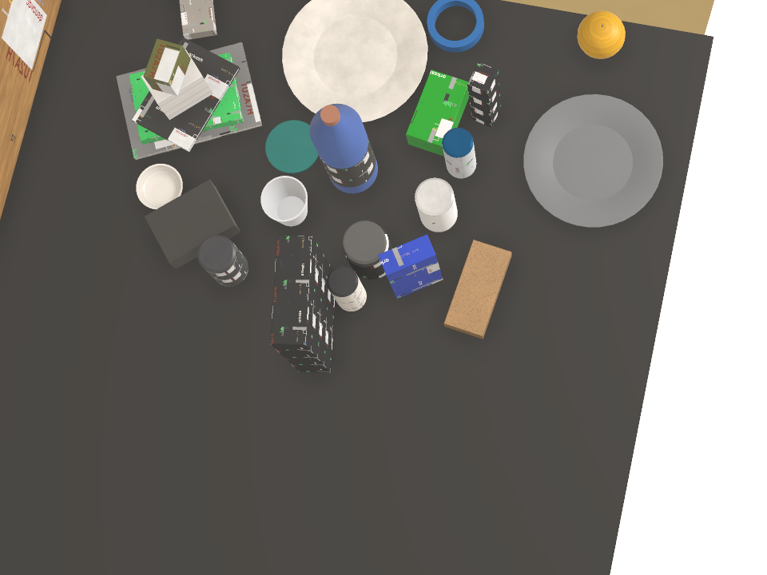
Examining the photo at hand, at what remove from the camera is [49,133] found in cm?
275.2

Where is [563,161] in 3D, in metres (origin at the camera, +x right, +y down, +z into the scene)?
(0.316, -0.220, 2.640)

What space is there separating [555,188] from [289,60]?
0.534 m

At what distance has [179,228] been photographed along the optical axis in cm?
263.3

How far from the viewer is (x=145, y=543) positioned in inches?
101.53

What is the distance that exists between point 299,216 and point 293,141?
17.5 centimetres

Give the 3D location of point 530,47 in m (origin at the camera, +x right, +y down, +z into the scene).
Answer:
(0.262, -0.429, 2.694)

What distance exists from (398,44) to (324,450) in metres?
0.740

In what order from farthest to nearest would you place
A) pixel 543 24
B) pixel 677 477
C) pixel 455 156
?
pixel 677 477, pixel 543 24, pixel 455 156

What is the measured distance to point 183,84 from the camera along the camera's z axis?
2602mm

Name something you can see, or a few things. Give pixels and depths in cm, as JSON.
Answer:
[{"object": "box", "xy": [411, 266], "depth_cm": 244.4}]

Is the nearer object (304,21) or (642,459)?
(304,21)

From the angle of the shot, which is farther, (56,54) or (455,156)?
(56,54)

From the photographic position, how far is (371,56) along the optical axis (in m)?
2.717

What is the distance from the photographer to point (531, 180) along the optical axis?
8.615 ft

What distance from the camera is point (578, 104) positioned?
2.648 metres

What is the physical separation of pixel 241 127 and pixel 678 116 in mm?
775

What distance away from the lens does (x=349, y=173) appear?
2.551 m
